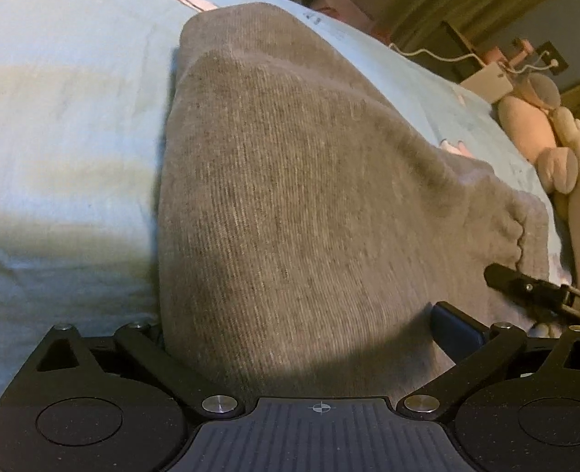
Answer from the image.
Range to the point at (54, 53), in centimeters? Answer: roughly 13.2 cm
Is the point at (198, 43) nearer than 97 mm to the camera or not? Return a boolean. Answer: false
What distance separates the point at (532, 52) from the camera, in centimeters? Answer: roughly 107.0 cm
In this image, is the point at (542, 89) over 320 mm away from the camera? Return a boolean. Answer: true
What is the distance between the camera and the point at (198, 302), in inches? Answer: roughly 4.0 in
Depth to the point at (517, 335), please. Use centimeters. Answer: roughly 8.0 cm
